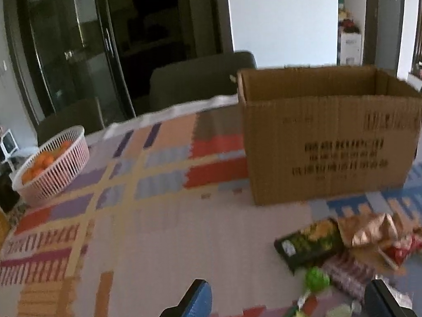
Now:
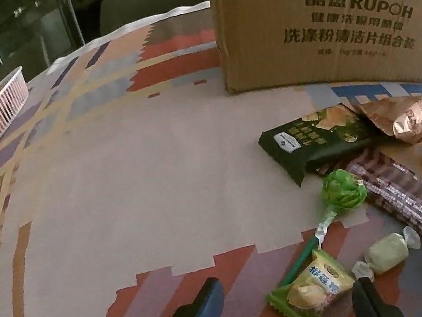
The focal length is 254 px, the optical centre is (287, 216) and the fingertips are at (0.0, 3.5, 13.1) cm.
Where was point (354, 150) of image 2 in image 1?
[330, 253]
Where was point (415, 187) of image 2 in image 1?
[364, 277]
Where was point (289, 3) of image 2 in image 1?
[293, 150]
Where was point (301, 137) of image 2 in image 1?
[297, 245]
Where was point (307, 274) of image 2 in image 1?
out of view
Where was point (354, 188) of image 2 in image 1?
[321, 279]
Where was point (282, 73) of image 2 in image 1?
[292, 193]
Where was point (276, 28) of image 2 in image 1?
[286, 167]
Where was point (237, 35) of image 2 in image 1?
[260, 171]
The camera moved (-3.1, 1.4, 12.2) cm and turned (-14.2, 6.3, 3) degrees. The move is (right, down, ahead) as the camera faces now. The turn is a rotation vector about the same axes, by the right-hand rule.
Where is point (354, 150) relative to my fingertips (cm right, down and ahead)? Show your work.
Match in image 1: (330, 253)
Lens distortion: too large to triangulate
Depth ≈ 16.7 cm
Right of the camera ≈ 4.6 cm
Down from the camera ≈ -4.5 cm
From the fingertips = (right, down, depth) - fingertips = (4.6, -4.5, 16.7) - (0.0, 3.5, 13.1) = (4.6, -8.0, 3.6) cm
Would the fingertips close on that exact spot? no
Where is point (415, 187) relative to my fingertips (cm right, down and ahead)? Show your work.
Match in image 1: (364, 277)
Lens distortion: too large to triangulate
Depth ≈ 15.7 cm
Right of the camera ≈ 8.7 cm
Down from the camera ≈ -2.0 cm
From the fingertips = (right, down, depth) - fingertips = (8.7, -2.0, 15.7) - (0.0, 3.5, 13.1) = (8.7, -5.5, 2.6) cm
Would the fingertips close on that exact spot? no
